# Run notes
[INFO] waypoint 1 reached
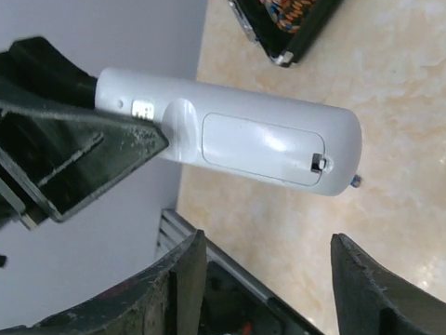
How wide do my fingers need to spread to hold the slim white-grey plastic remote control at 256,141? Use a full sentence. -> The real-world width of the slim white-grey plastic remote control at 256,141 is close to 4.1 cm.
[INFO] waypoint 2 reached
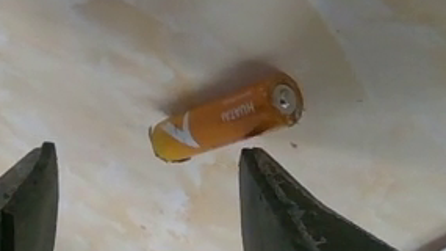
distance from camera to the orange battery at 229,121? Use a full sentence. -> The orange battery at 229,121 appears at a camera distance of 14.4 cm.
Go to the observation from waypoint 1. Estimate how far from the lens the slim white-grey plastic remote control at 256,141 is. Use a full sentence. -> The slim white-grey plastic remote control at 256,141 has a depth from the camera of 19.1 cm.
